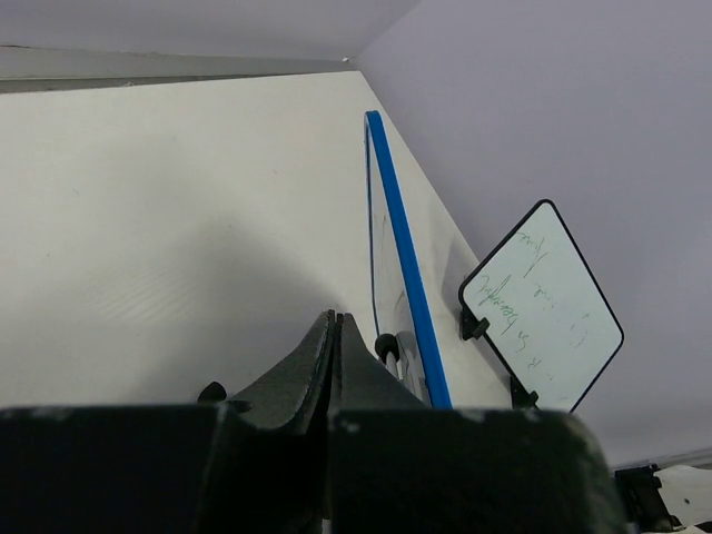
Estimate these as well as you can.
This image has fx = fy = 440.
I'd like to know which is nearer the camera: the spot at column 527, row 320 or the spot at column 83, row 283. The spot at column 83, row 283.
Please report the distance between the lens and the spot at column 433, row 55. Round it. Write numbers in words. Twenty-nine inches.
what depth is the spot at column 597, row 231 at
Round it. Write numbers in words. Thirty inches.
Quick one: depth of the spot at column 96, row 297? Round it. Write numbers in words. Eight inches.
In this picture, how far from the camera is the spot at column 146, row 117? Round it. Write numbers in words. Eleven inches.
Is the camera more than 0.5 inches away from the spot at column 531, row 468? Yes.
